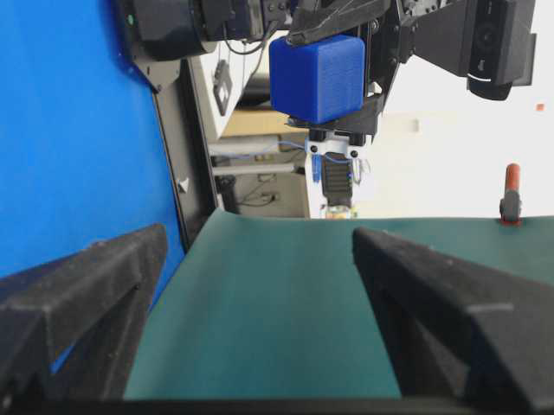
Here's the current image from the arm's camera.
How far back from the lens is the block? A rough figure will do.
296 mm
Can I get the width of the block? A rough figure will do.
53 mm
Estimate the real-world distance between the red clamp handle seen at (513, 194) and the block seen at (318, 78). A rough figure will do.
753 mm
